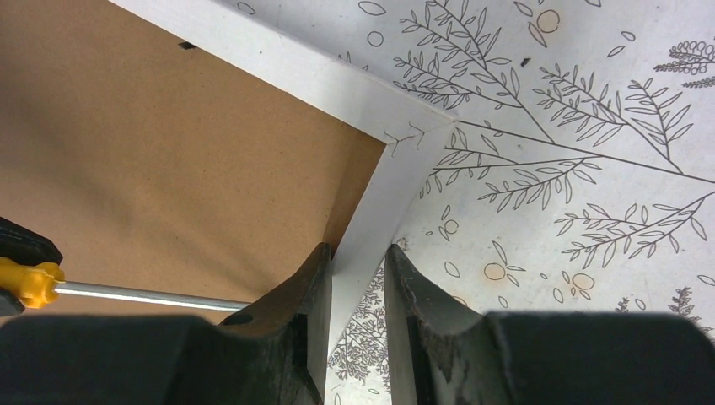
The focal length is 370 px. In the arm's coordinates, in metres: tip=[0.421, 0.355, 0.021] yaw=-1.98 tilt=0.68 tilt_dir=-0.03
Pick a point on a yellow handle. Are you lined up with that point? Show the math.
Yellow handle: pixel (28, 282)
Where the gripper would land if lowered straight down: (358, 251)
Error right in the image ≈ -0.114 m
Error up in the image ≈ -0.005 m
Image right, in the arm's axes = (cos(yaw), sin(yaw)) = (cos(-1.98), sin(-1.98)) = (-0.398, -0.917)
Image up, in the arm's axes = (-sin(yaw), cos(yaw)) = (0.917, -0.398)
Move = error right × image right + error up × image up = -0.114 × (-0.398, -0.917) + (-0.005) × (0.917, -0.398) = (0.041, 0.107) m
New position = tip + move = (0.421, 0.355) + (0.041, 0.107) = (0.462, 0.462) m
Length of the move = √(0.041² + 0.107²) = 0.115 m
Lined up (within 0.02 m)? 0.115 ≥ 0.02, so no
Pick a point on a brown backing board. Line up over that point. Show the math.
Brown backing board: pixel (185, 176)
Where the gripper would land if lowered straight down: (358, 251)
Error right in the image ≈ -0.080 m
Error up in the image ≈ 0.029 m
Image right, in the arm's axes = (cos(yaw), sin(yaw)) = (cos(-1.98), sin(-1.98)) = (-0.398, -0.917)
Image up, in the arm's axes = (-sin(yaw), cos(yaw)) = (0.917, -0.398)
Move = error right × image right + error up × image up = -0.080 × (-0.398, -0.917) + 0.029 × (0.917, -0.398) = (0.058, 0.062) m
New position = tip + move = (0.421, 0.355) + (0.058, 0.062) = (0.479, 0.417) m
Length of the move = √(0.058² + 0.062²) = 0.085 m
Lined up before moving (within 0.02 m)? 0.085 ≥ 0.02, so no
